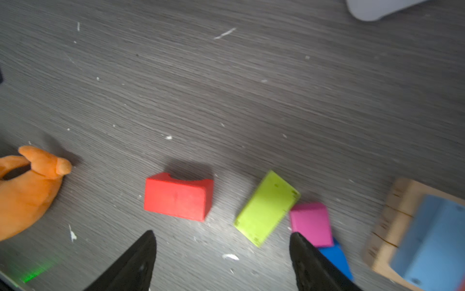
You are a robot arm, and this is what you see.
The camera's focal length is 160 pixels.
Prompt: Should the camera swing right or left to bring the magenta block @ <310, 221> toward the centre of the view?
Response: right

Prompt: When the lime green bar and the red notched block @ <177, 198> are slid together sideways, which edge of the red notched block @ <177, 198> makes contact, right or left?
Response: right

Prompt: To push the magenta block @ <310, 221> off the nearer of the photo's left and right edges, which side of it do I poke, left or right?
Response: left

Prompt: If this photo were rotated 90 degrees counterclockwise, would the red notched block @ <177, 198> be below or above the lime green bar?
Response: below

